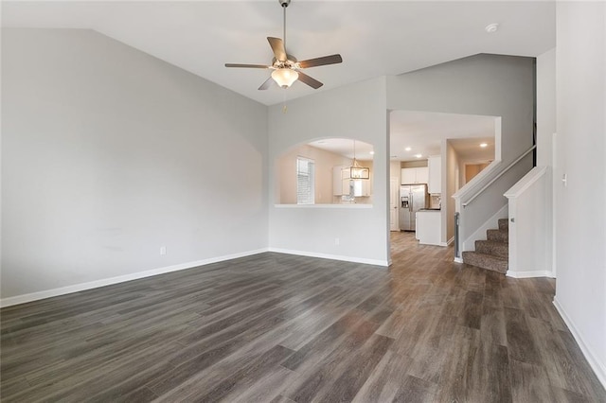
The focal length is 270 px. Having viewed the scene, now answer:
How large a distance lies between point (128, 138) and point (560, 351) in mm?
5174

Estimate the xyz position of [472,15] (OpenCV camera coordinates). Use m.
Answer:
(1.91, -2.10, 3.02)

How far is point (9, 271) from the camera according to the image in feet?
9.59

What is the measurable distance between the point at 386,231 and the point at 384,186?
30.4 inches

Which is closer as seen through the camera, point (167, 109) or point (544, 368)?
point (544, 368)

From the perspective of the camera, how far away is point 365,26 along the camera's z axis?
10.8 feet

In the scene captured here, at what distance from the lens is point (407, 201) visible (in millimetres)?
10109

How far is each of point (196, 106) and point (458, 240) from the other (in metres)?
5.37

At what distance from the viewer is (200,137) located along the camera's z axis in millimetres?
4766

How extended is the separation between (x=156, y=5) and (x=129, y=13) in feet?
1.45

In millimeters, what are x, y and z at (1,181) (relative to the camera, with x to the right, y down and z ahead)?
(-3224, -218, 2869)

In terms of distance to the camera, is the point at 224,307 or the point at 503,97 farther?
the point at 503,97

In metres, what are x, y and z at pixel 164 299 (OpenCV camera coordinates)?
(-1.61, 1.14, 3.11)

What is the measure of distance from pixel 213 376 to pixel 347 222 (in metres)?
3.77

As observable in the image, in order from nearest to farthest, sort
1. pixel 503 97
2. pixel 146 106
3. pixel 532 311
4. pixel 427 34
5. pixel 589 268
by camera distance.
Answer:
pixel 589 268 → pixel 532 311 → pixel 427 34 → pixel 146 106 → pixel 503 97

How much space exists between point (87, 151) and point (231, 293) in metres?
2.61

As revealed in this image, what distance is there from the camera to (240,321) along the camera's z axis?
2.53m

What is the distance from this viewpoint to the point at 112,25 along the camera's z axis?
3348 mm

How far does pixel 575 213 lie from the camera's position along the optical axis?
2176mm

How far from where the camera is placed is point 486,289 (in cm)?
341

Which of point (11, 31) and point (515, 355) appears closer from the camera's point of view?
point (515, 355)

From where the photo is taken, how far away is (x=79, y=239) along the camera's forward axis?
338cm

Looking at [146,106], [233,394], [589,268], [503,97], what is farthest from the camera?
[503,97]
